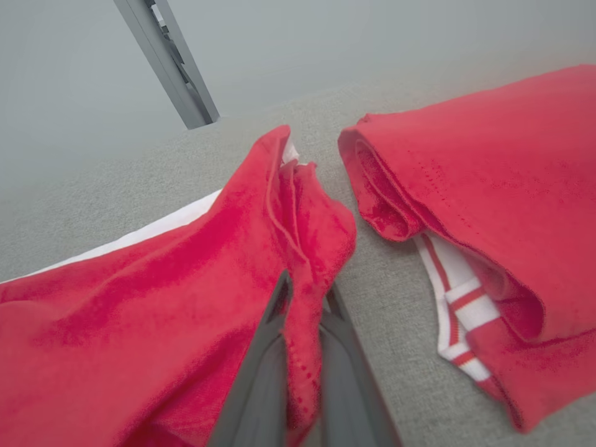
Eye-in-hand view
The garment at (x=152, y=280) — depth (inches)?
6.1
The point at (x=439, y=396) — depth (inches)?
4.3
The point at (x=567, y=185) — depth (inches)?
4.8
The point at (x=595, y=69) — depth (inches)?
7.2
The point at (x=474, y=165) — depth (inches)?
5.3
The point at (x=419, y=131) — depth (inches)?
6.2
Please identify which of the point at (x=197, y=203) and the point at (x=499, y=242) is nearest the camera.
point at (x=499, y=242)
For the log: distance between the garment at (x=152, y=280) and the point at (x=567, y=185) (inches)?
7.5
